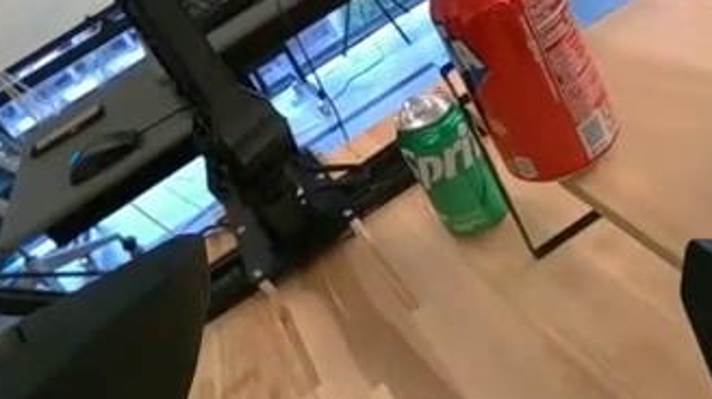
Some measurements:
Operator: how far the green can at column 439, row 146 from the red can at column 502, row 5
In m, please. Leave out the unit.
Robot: 0.249
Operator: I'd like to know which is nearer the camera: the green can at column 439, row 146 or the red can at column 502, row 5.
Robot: red can
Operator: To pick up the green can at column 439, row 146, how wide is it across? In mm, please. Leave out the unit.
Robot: 59
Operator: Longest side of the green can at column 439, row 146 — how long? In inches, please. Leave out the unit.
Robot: 5.1
